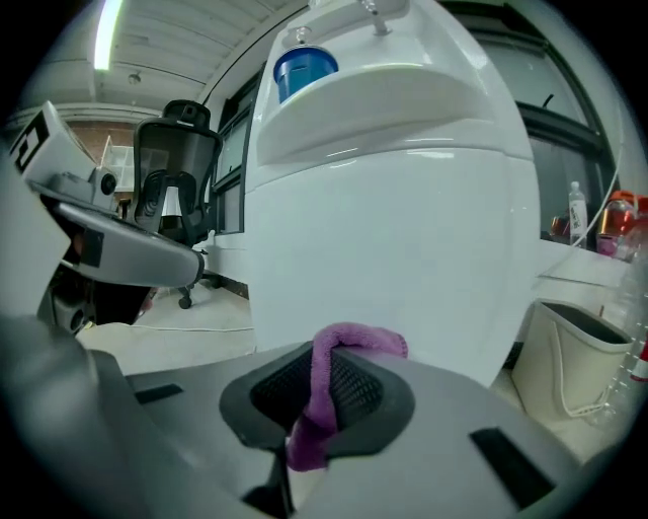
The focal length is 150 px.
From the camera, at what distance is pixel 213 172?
1505 millimetres

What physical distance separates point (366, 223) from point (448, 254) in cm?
5.7

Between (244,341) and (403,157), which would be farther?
(244,341)

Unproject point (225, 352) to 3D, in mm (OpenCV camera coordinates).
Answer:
(-302, 268, 384)

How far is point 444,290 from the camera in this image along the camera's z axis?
0.262 ft

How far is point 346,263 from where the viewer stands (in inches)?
4.47

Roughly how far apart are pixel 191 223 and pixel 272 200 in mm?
858

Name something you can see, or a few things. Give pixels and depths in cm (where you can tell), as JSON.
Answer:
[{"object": "water dispenser", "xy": [396, 234]}, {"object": "purple cloth", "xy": [321, 387], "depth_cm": 9.2}]

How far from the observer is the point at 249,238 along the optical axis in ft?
0.59

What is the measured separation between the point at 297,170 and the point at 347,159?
1.98 inches

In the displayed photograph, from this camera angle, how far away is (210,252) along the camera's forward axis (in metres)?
1.05

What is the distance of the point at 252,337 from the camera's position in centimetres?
47.8

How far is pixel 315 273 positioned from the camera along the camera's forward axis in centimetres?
13.0

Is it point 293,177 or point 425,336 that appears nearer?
point 425,336

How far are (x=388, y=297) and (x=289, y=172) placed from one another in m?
0.14

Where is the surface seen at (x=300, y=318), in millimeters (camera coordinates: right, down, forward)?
(-24, 53, 146)

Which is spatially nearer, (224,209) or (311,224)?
(311,224)

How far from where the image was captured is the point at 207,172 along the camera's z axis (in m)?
0.70
